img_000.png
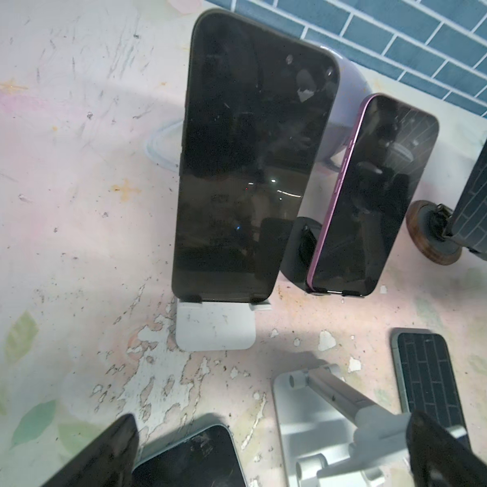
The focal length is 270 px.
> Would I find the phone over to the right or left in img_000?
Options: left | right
right
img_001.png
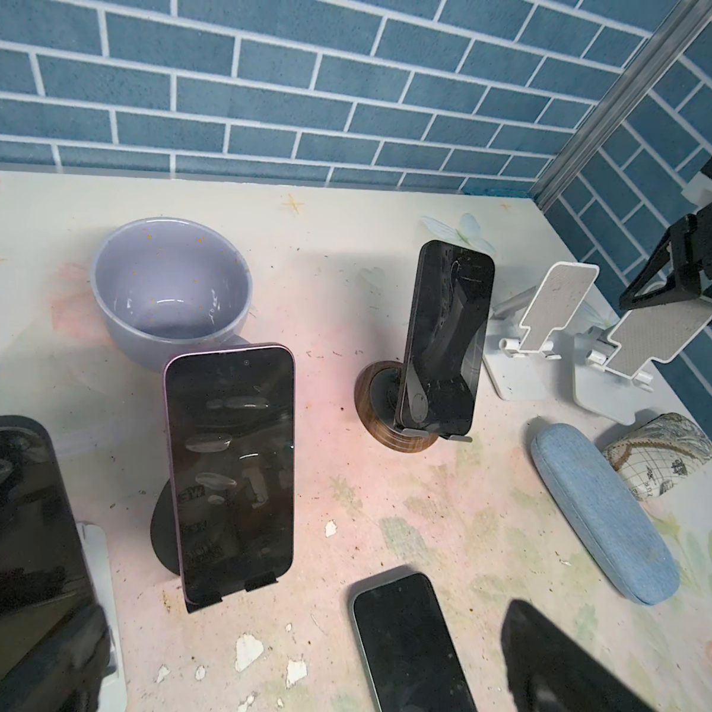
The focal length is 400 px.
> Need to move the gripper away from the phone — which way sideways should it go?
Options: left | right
right
